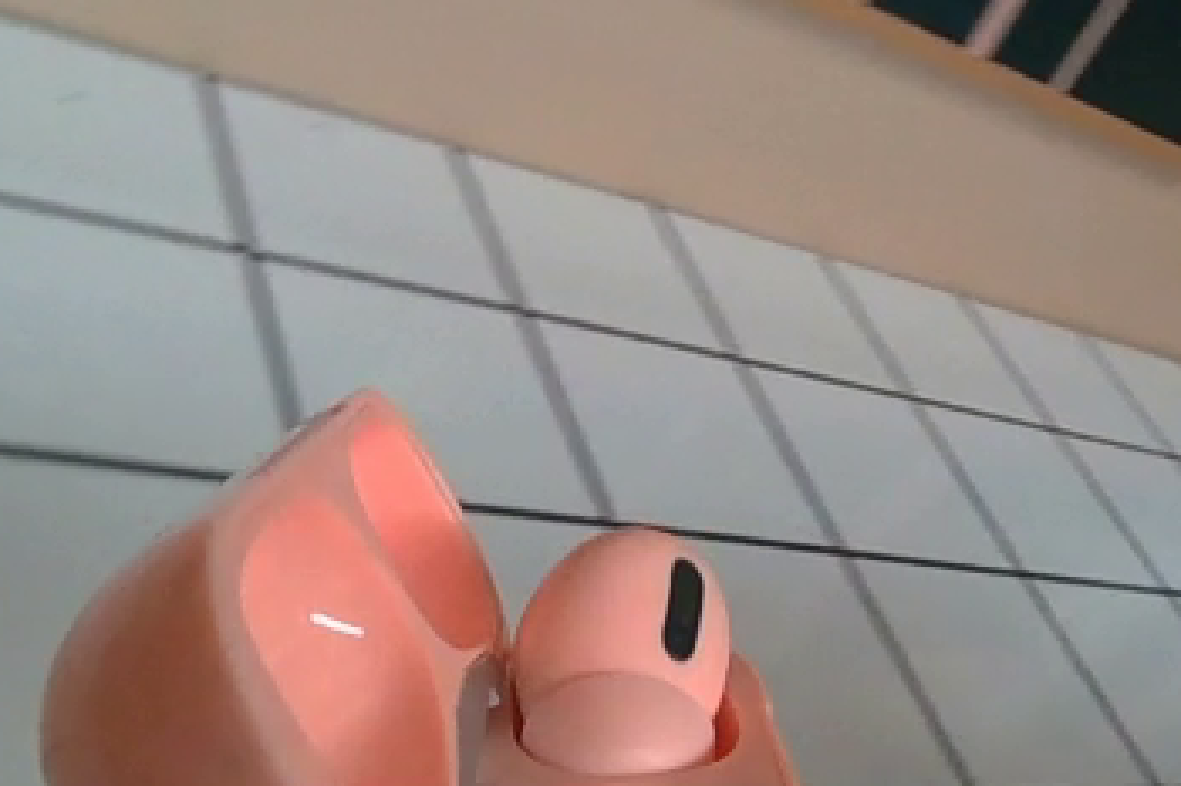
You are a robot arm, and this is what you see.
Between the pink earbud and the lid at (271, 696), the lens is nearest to the lid.
